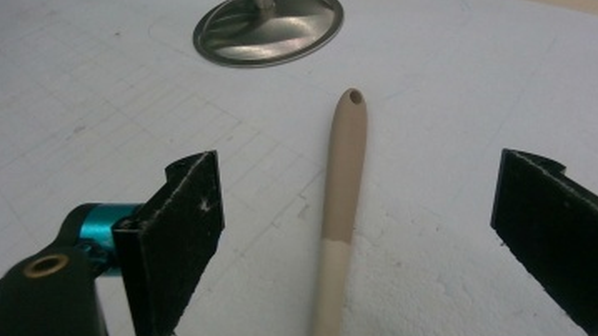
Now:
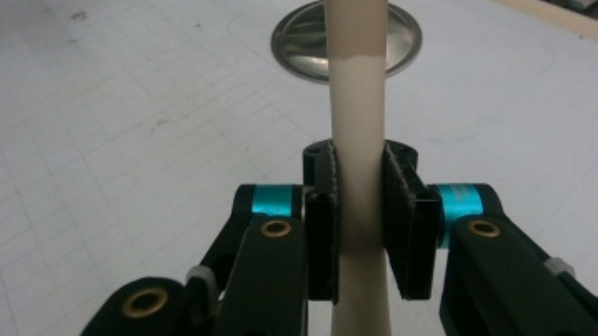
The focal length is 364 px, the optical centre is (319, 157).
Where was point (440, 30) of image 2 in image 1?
[361, 5]
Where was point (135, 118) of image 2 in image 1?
[50, 130]
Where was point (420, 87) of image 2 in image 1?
[345, 57]
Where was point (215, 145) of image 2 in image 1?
[137, 142]
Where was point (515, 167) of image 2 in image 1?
[444, 114]
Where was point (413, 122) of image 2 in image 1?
[340, 89]
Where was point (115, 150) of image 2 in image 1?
[27, 164]
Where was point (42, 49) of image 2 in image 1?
out of view
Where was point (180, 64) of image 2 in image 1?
[99, 71]
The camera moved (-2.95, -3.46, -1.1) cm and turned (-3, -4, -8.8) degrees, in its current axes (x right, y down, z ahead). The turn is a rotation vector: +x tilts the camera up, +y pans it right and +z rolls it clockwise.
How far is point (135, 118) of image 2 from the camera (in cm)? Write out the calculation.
In image 1: (50, 130)
Lens distortion: small
Without the rotation = (50, 130) rotated by (3, 4, 8.8) degrees = (94, 75)
Parallax in y = 75 − 118 = -43 px
Pixels from centre = 75 − 157 = -82 px
Depth = (focal length × move down − pixels from centre × move ahead) ÷ parallax = (364 × (-3.46) − (-82) × (-1.1)) ÷ (-43) = (-1259.44 − 90.2) ÷ (-43) = -1349.64 ÷ (-43) = 31.4 cm
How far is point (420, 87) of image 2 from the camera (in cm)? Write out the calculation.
In image 1: (345, 57)
Lens distortion: small
Without the rotation = (345, 57) rotated by (3, 4, 8.8) degrees = (388, 43)
Parallax in y = 43 − 87 = -44 px
Pixels from centre = 43 − 157 = -114 px
Depth = (focal length × move down − pixels from centre × move ahead) ÷ parallax = (364 × (-3.46) − (-114) × (-1.1)) ÷ (-44) = (-1259.44 − 125.4) ÷ (-44) = -1384.84 ÷ (-44) = 31.5 cm
